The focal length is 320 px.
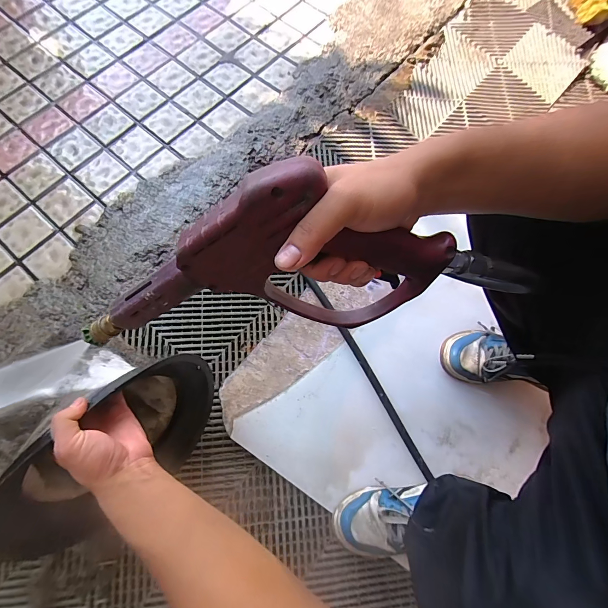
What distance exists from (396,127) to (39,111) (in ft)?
3.21

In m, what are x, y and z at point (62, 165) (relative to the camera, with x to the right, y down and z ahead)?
(-0.616, -0.352, 0.806)

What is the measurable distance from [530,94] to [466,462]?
1.07m

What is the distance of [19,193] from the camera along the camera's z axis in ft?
2.55

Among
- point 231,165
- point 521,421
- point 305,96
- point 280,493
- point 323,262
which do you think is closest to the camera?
point 323,262

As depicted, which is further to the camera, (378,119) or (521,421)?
(378,119)

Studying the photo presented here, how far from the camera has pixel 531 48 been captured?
3.219 feet

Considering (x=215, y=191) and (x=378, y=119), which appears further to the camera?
(x=378, y=119)

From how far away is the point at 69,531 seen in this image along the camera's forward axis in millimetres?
455

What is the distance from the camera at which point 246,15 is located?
98.3 cm

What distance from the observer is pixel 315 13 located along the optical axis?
98.2 centimetres

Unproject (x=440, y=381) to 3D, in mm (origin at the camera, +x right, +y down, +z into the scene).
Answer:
(301, 171, 694)

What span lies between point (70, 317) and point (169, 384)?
29.3 cm

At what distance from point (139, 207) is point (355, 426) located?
0.70 meters

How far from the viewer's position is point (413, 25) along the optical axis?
97.8 centimetres

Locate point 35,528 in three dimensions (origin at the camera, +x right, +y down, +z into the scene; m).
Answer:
(-0.359, 0.300, 0.422)

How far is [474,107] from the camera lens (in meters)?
0.91

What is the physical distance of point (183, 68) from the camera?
3.011ft

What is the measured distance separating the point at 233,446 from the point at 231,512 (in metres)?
0.12

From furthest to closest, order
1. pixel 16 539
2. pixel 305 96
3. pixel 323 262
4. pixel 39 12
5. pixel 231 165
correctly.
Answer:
pixel 39 12, pixel 305 96, pixel 231 165, pixel 16 539, pixel 323 262

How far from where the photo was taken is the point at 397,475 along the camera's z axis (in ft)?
2.04

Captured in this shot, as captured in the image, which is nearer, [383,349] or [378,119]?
[383,349]

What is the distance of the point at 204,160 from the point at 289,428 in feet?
2.22
